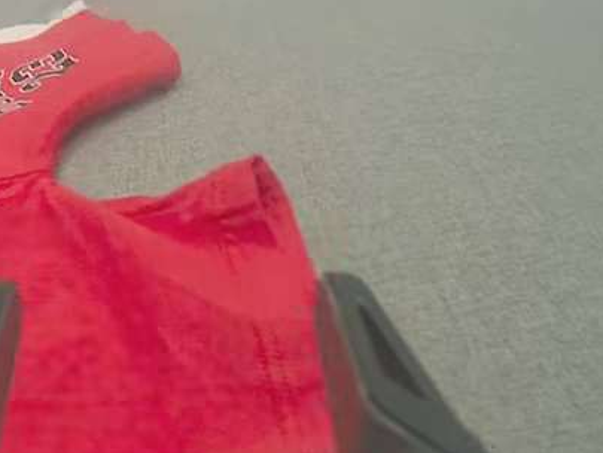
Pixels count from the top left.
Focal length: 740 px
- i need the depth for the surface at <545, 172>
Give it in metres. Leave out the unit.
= 0.273
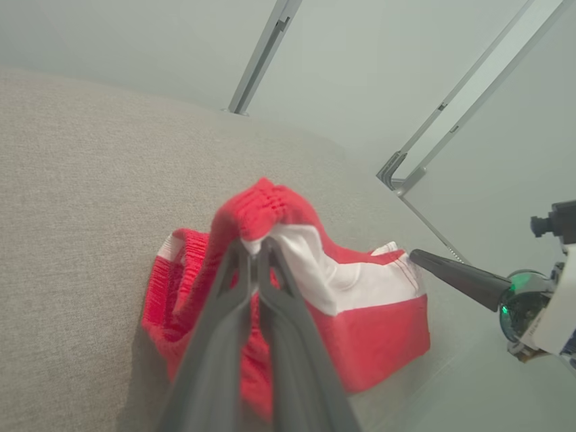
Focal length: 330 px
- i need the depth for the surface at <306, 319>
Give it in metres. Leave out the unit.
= 0.073
